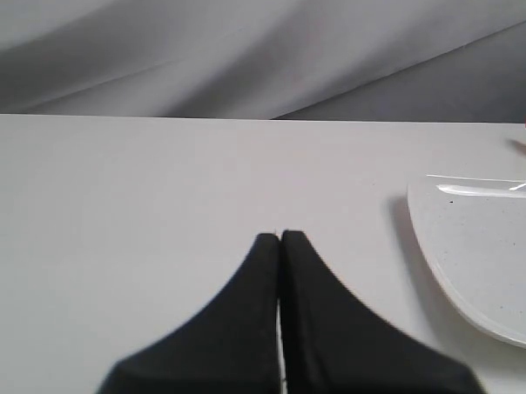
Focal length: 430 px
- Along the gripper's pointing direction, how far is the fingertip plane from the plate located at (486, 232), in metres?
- 0.25 m.
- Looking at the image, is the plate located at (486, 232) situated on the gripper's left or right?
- Right.
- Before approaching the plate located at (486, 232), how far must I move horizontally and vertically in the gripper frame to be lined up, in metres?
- Right 0.19 m, then down 0.13 m.
